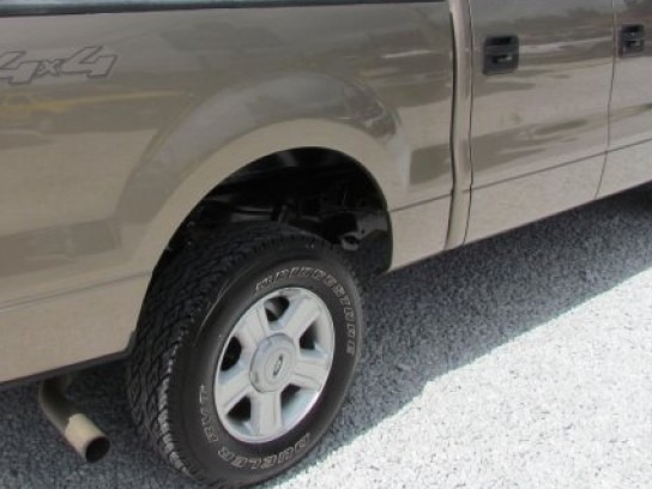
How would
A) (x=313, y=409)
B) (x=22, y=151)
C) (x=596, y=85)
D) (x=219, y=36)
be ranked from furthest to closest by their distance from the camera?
(x=596, y=85), (x=313, y=409), (x=219, y=36), (x=22, y=151)

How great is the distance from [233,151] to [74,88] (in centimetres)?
51

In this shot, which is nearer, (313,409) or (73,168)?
(73,168)

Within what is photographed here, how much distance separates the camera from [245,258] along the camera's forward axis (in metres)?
2.42

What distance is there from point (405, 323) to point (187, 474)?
160cm

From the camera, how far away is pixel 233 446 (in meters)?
2.53

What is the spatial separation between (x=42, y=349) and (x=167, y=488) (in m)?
0.83

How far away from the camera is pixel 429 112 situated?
2873 mm

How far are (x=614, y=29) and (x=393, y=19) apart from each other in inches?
54.1

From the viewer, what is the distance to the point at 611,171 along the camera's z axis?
3.92m

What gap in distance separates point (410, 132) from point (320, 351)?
77cm

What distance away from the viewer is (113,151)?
200 centimetres

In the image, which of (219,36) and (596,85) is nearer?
(219,36)

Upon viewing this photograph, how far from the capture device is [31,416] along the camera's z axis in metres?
3.01

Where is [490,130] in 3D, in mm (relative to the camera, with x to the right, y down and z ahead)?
(593, -418, 3142)

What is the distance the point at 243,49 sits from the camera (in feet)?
7.42

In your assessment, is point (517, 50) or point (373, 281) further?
point (373, 281)

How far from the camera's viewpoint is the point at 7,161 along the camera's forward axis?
1.84m

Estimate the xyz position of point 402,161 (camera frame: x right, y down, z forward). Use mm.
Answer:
(247, -276, 2825)

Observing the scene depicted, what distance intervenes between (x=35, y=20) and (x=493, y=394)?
7.26 feet

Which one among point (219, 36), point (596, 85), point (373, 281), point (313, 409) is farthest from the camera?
point (373, 281)

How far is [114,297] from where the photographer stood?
2140 mm

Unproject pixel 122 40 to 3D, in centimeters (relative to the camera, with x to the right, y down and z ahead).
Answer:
(-49, -49, 199)
